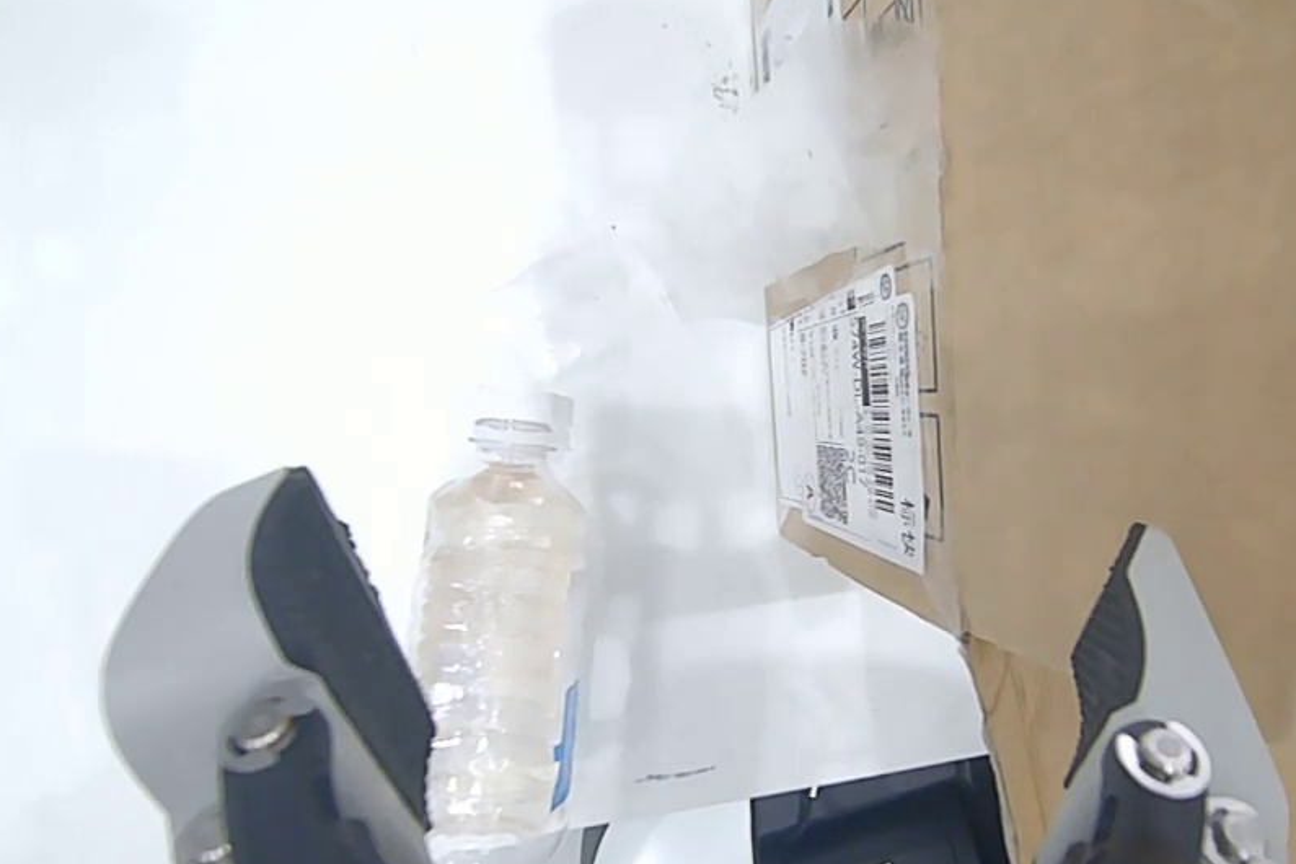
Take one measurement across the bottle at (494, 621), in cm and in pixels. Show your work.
Real span ≈ 6.5 cm
Edges: (416, 618), (582, 625)
Apparent span = sqrt((582 - 416)^2 + (625 - 618)^2) = 166 px
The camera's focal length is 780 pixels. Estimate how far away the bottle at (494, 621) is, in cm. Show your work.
Depth = focal length * real span / apparent span = 780 * 6.5 / 166 = 30.5 cm
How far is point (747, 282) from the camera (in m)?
0.330
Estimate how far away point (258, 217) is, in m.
0.285
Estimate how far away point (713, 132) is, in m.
0.318
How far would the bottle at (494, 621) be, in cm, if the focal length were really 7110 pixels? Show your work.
Depth = focal length * real span / apparent span = 7110 * 6.5 / 166 = 278.4 cm
